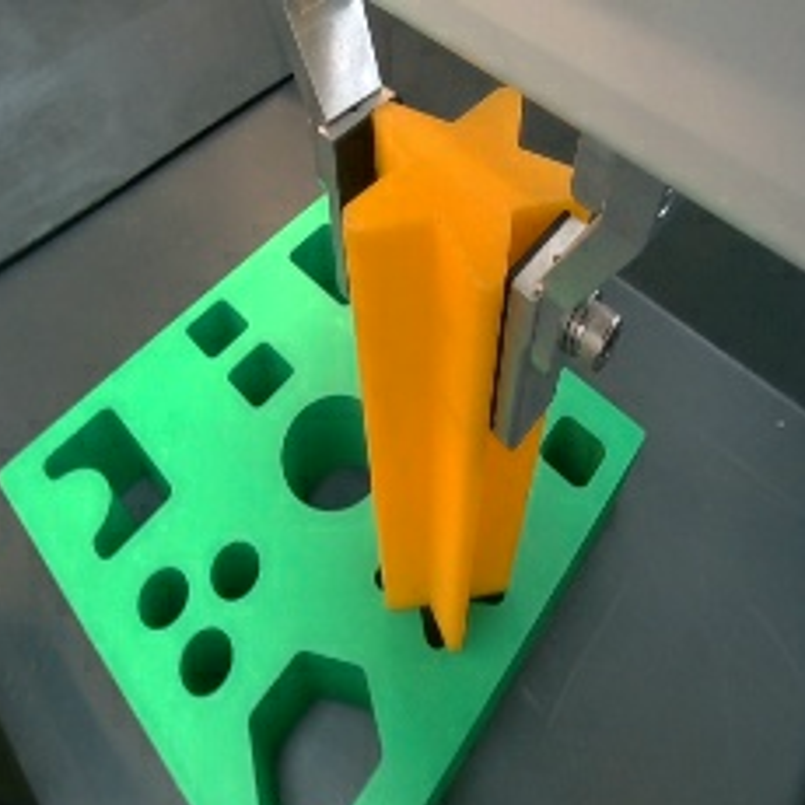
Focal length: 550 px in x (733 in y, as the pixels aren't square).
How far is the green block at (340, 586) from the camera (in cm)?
25.7
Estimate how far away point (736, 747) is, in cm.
25.7
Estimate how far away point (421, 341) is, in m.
0.13
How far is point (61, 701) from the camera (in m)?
0.27
